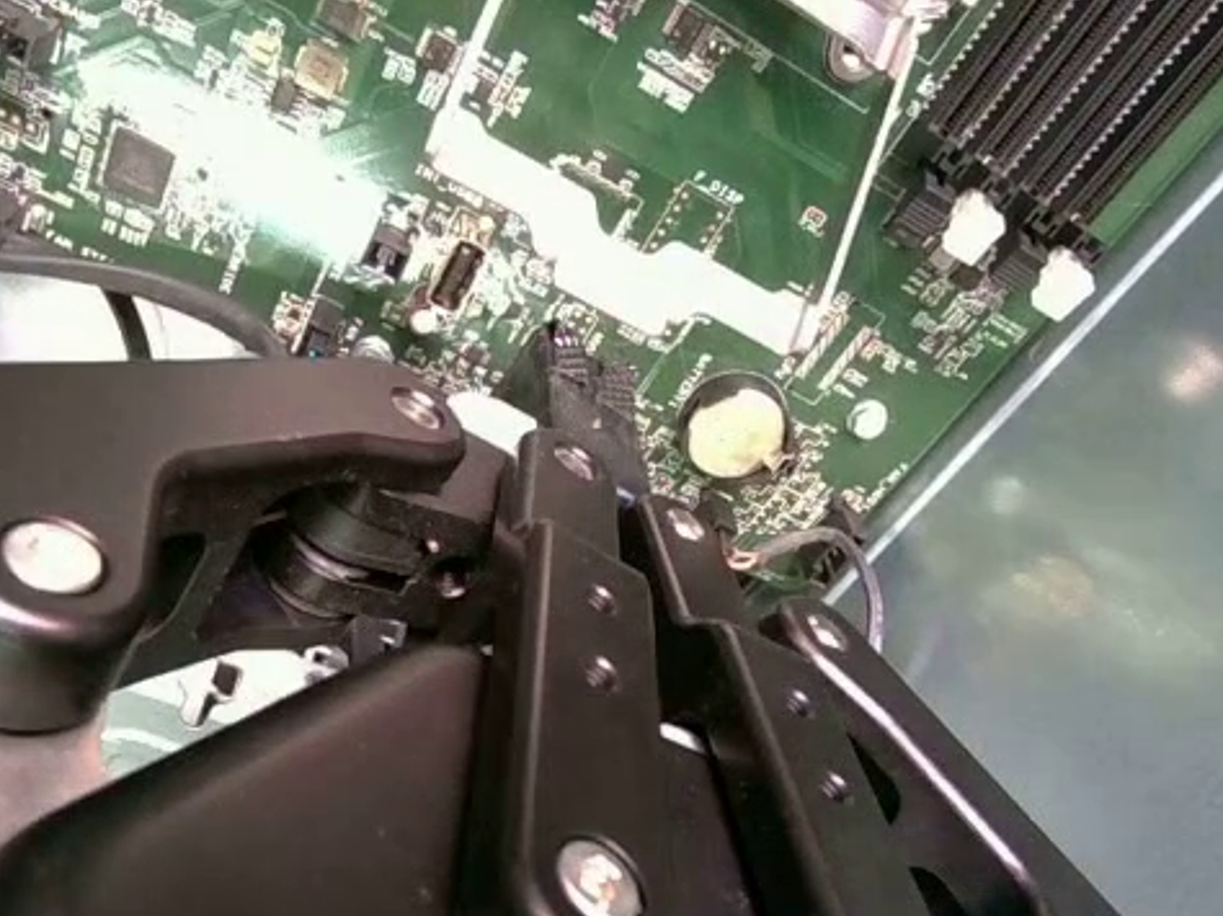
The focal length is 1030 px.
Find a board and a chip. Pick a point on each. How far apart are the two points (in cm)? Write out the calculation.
Board: at (726, 156), depth ≈ 17.6 cm
Chip: at (140, 163), depth ≈ 18.0 cm
Gap across the image ≈ 10.3 cm
Depth gap = 18.0 - 17.6 = 0.4 cm
Straight-line distance = √(gap across the image² + depth gap²) = √(10.3² + 0.4²) = 10.3 cm
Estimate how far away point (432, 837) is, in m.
0.075
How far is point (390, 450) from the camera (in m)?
0.114
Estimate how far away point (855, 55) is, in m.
0.167
